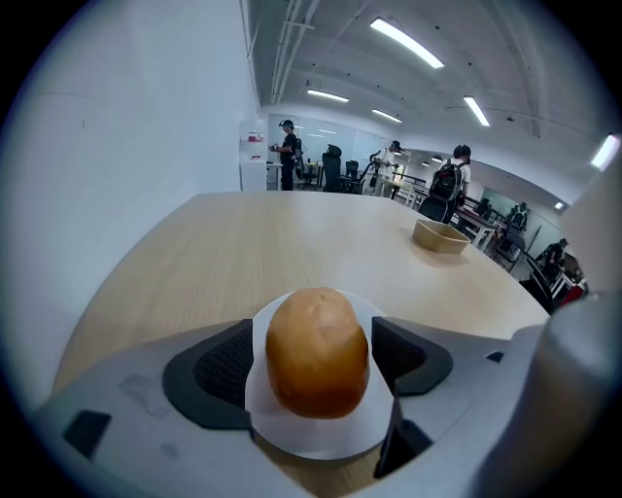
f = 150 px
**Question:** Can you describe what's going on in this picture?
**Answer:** A gripper is reaching over a light wooden table toward a rounded brown, bread-like item on a white dish, with a small open container farther back. Beyond the table is a bright room with ceiling lights, desks and chairs, where several people are standing, some wearing backpacks.

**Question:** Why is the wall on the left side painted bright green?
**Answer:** It isn't green; it's white.

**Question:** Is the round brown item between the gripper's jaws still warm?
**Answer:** Can't tell from a photo.

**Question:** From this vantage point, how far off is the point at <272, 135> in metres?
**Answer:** 3.616 m.

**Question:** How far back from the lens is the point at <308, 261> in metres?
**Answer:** 0.226 m.

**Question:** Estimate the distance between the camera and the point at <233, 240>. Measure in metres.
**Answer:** 0.249 m.

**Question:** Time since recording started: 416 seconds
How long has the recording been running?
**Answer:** 416 seconds

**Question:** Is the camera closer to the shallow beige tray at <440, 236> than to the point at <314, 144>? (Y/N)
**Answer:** Y.

